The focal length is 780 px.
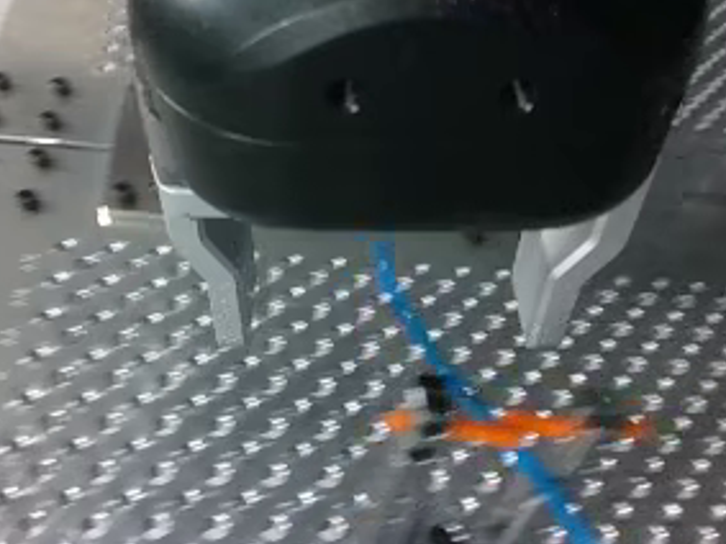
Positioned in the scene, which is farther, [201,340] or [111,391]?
[201,340]

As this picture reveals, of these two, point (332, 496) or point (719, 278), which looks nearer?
point (332, 496)

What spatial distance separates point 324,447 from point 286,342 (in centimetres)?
5.1

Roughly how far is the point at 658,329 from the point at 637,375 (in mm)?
35

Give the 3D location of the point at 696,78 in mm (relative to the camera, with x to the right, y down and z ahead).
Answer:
(224, -130, 539)

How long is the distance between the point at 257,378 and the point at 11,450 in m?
0.093

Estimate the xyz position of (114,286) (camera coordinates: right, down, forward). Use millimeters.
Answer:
(-106, 6, 328)

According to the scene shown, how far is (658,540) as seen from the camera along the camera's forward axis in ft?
0.952

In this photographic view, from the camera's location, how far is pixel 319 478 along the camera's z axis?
283 millimetres

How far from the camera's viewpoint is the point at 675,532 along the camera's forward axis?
0.968ft

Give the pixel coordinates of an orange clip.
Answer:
(509, 427)

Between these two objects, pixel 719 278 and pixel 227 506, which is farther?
pixel 719 278

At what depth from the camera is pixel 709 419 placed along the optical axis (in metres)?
0.335

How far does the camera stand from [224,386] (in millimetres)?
304

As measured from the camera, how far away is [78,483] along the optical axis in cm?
26.6

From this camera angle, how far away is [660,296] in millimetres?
382

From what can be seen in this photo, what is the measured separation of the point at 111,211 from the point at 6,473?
0.433 feet

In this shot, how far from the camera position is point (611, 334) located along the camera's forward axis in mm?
359
